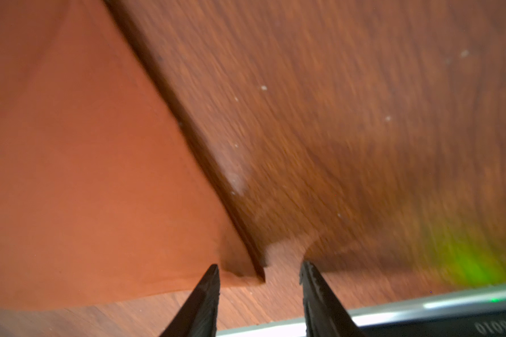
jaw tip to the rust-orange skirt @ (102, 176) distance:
9 centimeters
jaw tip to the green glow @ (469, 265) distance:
9 centimeters
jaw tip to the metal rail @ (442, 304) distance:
9 centimeters
